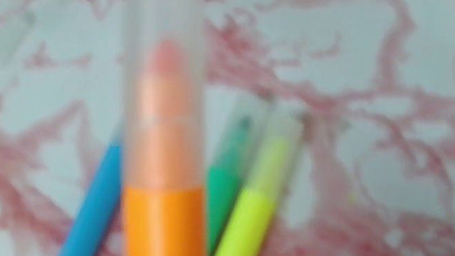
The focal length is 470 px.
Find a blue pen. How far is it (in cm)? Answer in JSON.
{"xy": [88, 231], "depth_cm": 21.0}
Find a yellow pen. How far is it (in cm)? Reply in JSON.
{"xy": [251, 216], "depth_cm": 18.3}
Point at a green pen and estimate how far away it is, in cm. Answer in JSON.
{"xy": [245, 127], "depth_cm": 20.5}
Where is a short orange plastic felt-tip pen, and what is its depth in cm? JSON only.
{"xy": [165, 226], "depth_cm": 7.9}
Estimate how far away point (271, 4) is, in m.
0.223
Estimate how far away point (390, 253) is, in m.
0.169
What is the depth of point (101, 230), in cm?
21.3
